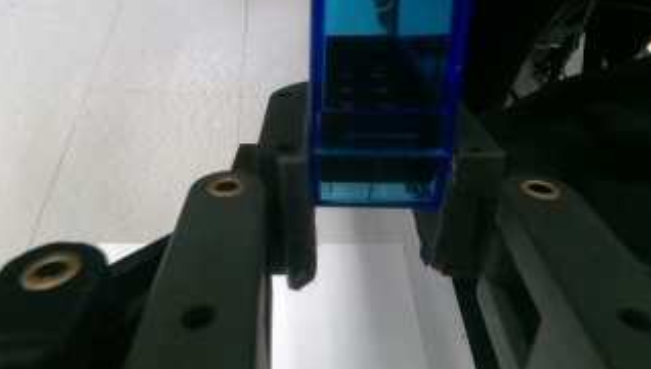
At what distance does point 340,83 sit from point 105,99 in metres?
0.223

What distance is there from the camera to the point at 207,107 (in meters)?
0.272

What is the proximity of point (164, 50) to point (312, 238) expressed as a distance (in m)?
0.254

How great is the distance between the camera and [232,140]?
0.850 feet

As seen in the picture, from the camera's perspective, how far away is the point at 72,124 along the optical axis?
0.250 meters

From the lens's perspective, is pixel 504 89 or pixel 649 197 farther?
pixel 504 89

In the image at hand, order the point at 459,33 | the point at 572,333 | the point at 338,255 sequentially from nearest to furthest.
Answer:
the point at 572,333
the point at 459,33
the point at 338,255

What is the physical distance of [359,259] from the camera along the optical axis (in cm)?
22.5

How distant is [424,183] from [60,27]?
0.307 metres

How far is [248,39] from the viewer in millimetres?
317

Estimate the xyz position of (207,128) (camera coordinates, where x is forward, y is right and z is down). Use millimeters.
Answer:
(262, -70, -33)

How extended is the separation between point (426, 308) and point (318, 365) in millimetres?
59

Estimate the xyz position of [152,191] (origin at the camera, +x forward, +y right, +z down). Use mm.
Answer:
(231, -89, 4)

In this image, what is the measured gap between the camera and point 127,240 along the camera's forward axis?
0.697ft

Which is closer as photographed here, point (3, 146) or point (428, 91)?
point (428, 91)

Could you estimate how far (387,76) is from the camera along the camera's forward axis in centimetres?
8.8

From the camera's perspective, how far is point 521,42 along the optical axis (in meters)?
0.392

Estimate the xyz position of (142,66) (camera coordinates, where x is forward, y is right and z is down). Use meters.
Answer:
(0.285, -0.119, -0.076)

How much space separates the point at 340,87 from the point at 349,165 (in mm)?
16

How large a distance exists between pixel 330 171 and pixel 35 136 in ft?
0.721

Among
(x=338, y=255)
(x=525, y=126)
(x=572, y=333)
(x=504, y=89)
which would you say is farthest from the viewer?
(x=504, y=89)

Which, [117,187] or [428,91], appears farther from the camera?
[117,187]

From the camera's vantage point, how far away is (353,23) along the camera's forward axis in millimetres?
86
